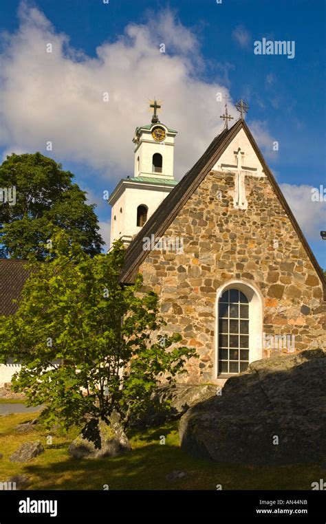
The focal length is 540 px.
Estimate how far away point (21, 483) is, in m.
9.516
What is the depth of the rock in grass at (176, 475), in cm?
903.1
